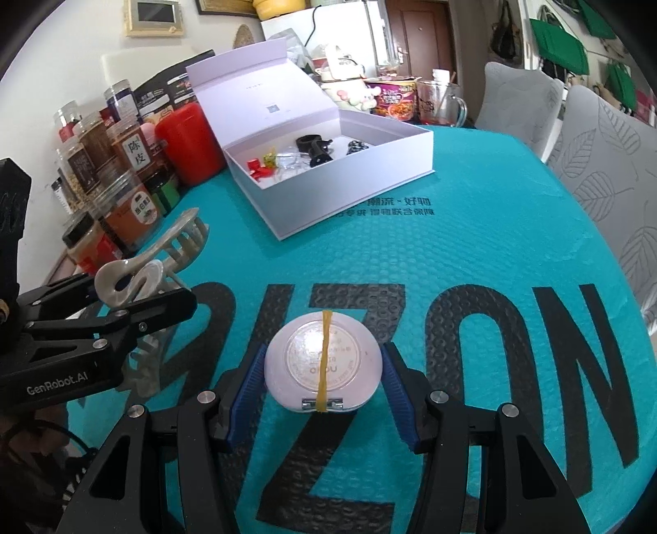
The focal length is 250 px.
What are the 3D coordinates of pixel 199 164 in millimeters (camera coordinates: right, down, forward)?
(-225, -210, 388)

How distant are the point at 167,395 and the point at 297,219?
0.195m

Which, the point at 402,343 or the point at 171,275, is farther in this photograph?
the point at 402,343

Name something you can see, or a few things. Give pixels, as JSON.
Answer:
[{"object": "yellow rubber band", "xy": [325, 362]}]

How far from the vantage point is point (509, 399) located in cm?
11.0

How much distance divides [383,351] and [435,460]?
0.209 feet

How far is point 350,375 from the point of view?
10.5 cm

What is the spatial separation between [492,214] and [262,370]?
25.7cm

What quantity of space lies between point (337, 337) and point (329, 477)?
8.1 cm

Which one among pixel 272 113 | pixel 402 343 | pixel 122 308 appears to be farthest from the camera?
pixel 272 113

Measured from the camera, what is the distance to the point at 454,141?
0.332 metres

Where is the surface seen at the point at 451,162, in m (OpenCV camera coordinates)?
(0.181, -0.167, 0.296)

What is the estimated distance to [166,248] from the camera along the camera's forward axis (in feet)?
0.455

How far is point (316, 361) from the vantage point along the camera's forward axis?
0.110 m

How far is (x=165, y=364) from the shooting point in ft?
0.563

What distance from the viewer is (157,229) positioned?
1.052 feet

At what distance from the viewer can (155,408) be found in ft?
0.479

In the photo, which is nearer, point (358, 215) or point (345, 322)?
point (345, 322)
